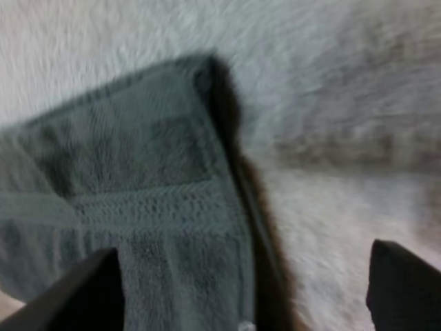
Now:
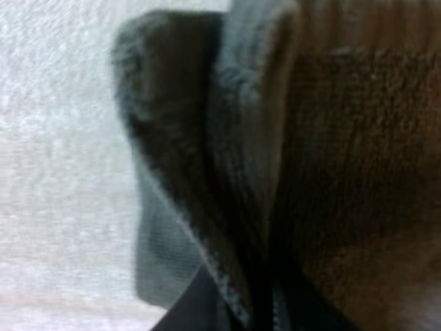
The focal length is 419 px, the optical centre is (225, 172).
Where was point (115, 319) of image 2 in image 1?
out of view
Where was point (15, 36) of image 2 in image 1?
out of view
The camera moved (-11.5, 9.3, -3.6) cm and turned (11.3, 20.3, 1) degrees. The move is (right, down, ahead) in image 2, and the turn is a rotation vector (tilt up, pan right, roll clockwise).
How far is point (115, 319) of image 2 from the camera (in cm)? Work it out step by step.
In image 1: out of view, so can't triangulate
Estimated depth ~ 24.6 cm
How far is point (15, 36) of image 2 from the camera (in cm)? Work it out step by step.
In image 1: out of view, so can't triangulate
Estimated depth ~ 24.7 cm
